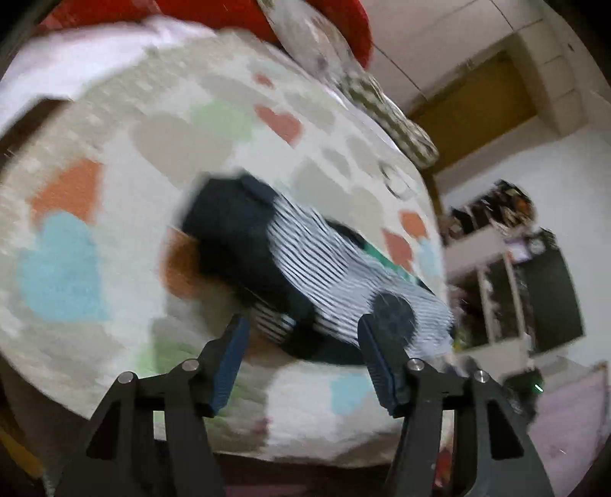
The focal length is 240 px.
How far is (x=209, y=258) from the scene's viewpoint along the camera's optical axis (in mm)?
183

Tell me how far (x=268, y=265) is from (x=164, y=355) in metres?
0.11

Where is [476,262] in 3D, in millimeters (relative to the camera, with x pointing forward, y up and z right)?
(1373, -43, 1258)

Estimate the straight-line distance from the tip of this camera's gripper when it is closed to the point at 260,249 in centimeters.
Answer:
7.4

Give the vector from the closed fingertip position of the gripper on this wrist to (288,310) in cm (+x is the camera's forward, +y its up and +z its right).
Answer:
(6.4, -1.0, -1.2)

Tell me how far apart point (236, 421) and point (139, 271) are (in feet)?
0.50

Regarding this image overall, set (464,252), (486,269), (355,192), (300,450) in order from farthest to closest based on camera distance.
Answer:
(464,252) > (486,269) > (355,192) > (300,450)

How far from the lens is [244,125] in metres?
0.29

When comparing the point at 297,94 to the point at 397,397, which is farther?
the point at 297,94

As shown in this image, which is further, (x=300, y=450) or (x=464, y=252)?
(x=464, y=252)

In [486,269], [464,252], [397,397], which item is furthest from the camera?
[464,252]

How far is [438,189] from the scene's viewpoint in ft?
8.86

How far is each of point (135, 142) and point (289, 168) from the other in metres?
0.20

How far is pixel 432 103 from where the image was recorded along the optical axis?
6.456 feet

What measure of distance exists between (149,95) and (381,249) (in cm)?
42.3

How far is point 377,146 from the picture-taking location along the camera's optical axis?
564 millimetres

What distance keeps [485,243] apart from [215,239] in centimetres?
186.0

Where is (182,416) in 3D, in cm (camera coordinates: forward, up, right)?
(5.0, -4.7, -3.5)

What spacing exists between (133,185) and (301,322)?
0.658ft

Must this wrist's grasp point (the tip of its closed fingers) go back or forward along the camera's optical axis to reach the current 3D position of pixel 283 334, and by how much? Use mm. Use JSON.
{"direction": "forward", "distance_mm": 71}

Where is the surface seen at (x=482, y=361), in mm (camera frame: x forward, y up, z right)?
(1021, -645, 1102)

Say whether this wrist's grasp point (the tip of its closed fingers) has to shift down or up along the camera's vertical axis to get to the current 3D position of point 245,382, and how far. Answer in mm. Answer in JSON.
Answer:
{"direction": "down", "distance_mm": 73}

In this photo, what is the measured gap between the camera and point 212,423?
151mm

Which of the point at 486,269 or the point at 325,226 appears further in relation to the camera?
the point at 486,269

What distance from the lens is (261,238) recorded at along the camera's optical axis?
18.5cm

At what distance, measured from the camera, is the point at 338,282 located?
0.26m

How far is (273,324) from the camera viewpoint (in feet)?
0.66
